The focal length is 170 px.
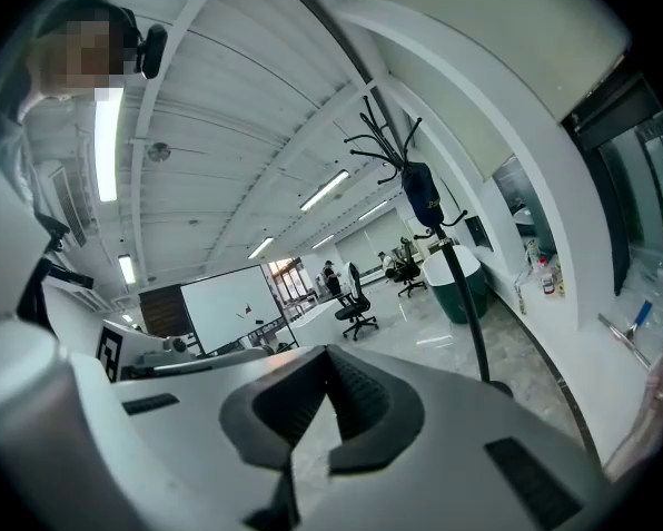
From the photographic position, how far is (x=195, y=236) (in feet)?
9.296

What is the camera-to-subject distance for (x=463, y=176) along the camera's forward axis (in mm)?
1091

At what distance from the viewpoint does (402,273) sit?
3269mm

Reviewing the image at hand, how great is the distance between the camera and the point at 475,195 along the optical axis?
1066mm

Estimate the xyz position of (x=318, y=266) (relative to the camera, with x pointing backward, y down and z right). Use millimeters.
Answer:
(-4477, 30, -341)

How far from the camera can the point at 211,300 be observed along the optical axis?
6.273 feet

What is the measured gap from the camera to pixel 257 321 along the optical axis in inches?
87.11

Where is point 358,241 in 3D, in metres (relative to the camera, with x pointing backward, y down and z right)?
(-4.684, -0.690, 0.769)

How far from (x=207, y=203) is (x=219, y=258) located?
2.379 metres

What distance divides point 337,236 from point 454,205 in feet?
9.987

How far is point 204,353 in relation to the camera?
5.254 ft

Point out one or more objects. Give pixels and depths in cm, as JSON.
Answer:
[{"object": "dark cap", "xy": [419, 194], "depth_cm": 60.5}]

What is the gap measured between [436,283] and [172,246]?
4.543 m

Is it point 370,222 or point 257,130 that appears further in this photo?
point 370,222

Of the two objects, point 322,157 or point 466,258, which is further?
point 322,157

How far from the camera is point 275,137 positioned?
1799mm

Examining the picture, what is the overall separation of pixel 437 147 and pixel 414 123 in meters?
1.012

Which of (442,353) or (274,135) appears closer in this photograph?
(442,353)
